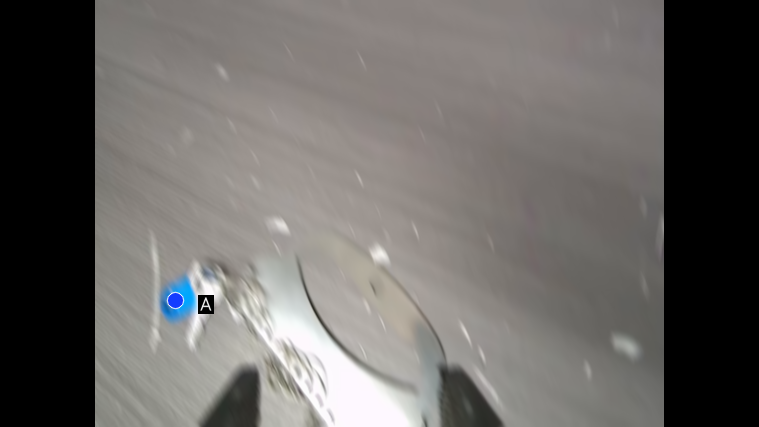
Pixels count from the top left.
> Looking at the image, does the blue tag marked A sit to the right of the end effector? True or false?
false
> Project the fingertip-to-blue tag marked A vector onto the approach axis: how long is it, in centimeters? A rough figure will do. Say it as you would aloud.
fifteen centimetres
